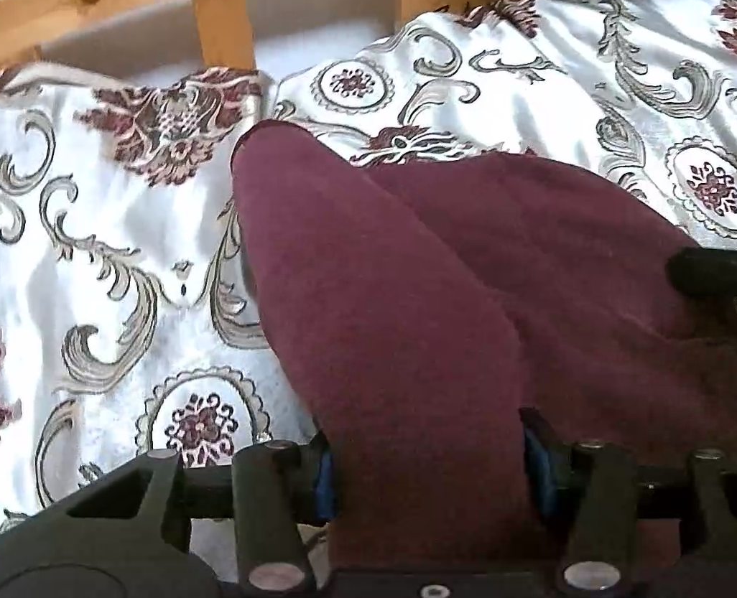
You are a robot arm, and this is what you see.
The surface at (513, 110) and the surface at (127, 68) differ in depth, and the closer of them is the surface at (513, 110).
The camera sees the surface at (48, 320) at a depth of 10.7 in.
As the crow flies, the surface at (422, 116) to the surface at (2, 107) is 13.0 in.
The surface at (2, 107) sits 12.9 in from the camera.
Along the camera's viewing axis, the surface at (422, 116) is 14.0 in out.
Measured from the camera, the surface at (104, 112) is 14.5 in away.
The estimated depth of the surface at (96, 536) from the camera is 2.6 in.
